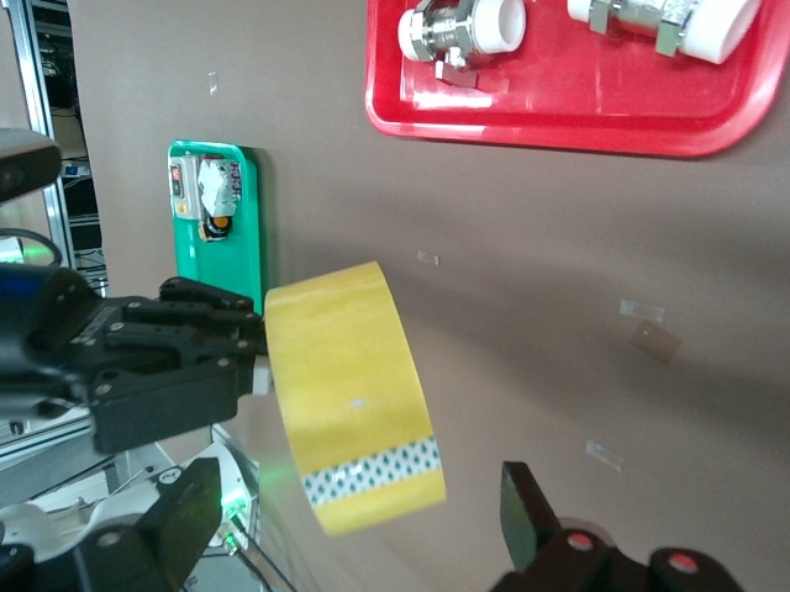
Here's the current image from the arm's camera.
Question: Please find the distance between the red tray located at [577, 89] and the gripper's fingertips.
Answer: 323 millimetres

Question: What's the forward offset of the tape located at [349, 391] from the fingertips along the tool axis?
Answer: 36 millimetres

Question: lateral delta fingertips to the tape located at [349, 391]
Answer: 9 millimetres to the left

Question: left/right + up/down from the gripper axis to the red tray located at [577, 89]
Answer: 147 millimetres to the right and 192 millimetres up

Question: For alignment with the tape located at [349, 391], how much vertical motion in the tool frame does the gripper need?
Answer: 17 millimetres up

